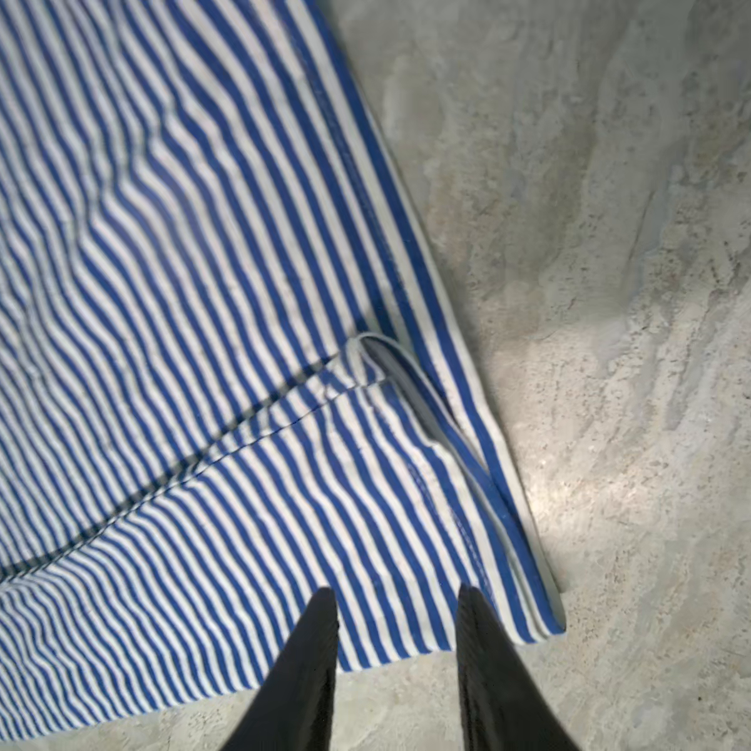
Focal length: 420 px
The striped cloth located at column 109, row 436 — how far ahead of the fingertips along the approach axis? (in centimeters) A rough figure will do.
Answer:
10 cm forward.
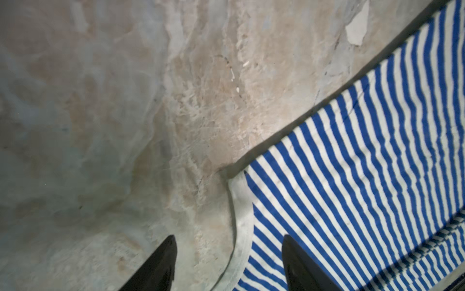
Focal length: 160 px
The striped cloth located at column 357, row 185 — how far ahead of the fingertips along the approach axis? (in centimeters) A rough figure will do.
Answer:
5 cm forward.
